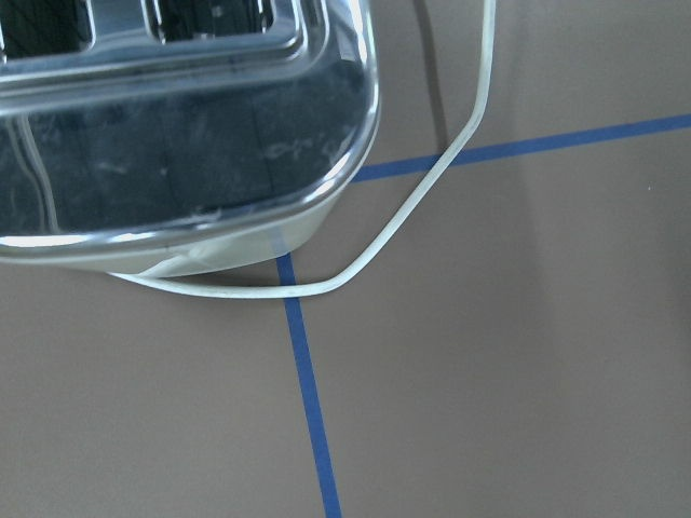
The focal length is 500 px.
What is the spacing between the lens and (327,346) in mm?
330

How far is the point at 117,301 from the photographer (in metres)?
0.314

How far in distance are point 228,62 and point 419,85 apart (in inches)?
8.91

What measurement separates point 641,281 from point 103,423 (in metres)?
0.379

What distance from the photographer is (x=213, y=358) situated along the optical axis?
0.320 metres

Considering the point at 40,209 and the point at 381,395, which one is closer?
the point at 40,209

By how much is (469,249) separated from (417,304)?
53 millimetres

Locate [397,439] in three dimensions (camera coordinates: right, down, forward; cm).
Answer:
(3.5, 11.9, 33.3)

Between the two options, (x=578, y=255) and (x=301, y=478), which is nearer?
(x=301, y=478)

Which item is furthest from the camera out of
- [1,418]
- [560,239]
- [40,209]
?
[560,239]

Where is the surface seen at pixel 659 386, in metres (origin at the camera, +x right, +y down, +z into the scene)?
(0.227, 0.091, 0.361)

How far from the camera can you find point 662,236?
0.369 metres

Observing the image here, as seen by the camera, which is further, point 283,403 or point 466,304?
point 466,304

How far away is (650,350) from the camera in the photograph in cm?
36.2

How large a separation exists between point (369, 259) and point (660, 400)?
236mm

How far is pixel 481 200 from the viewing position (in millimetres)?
350

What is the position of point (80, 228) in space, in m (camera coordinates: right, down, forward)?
(-0.074, -0.009, 0.141)

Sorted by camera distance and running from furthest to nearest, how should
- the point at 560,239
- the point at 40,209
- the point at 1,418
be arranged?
the point at 560,239, the point at 1,418, the point at 40,209

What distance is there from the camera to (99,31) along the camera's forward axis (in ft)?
0.473

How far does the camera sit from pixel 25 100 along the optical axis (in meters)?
0.140

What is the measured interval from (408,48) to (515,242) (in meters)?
0.155

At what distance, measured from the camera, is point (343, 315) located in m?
0.333

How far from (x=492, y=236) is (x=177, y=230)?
255 mm
